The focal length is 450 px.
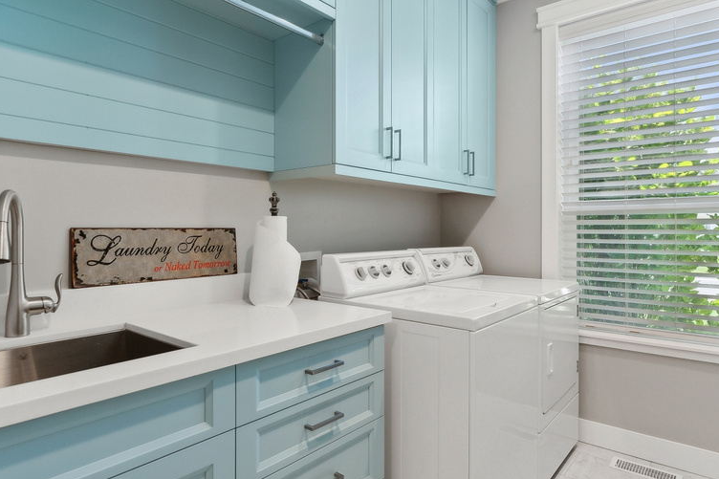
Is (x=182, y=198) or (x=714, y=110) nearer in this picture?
(x=182, y=198)

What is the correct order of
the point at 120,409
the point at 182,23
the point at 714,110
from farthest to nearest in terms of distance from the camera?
the point at 714,110
the point at 182,23
the point at 120,409

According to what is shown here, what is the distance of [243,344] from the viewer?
1059mm

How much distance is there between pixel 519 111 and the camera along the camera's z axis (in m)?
2.67

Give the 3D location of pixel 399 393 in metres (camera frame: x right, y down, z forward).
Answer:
(0.14, 0.55, 1.59)

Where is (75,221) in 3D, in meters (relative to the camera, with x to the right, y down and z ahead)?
(-0.85, -0.05, 1.32)

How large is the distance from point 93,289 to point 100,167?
375mm

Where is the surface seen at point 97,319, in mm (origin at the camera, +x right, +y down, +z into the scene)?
(-798, 245, 1334)

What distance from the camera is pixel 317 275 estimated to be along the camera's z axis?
78.9 inches

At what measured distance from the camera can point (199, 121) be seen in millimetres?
1588

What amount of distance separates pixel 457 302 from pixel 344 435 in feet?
2.16

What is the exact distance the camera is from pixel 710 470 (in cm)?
214

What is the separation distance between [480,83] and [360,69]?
1.09m

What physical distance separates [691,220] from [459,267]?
3.62 feet

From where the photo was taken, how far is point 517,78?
267cm

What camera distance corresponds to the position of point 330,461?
130 cm

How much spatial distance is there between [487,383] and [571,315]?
1011 mm

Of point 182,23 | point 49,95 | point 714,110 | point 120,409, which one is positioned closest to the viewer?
point 120,409

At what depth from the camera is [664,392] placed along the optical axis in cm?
227

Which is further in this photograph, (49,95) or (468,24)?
(468,24)

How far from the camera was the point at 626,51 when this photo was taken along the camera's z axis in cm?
237

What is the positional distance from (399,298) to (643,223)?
140 centimetres

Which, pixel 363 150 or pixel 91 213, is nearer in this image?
pixel 91 213
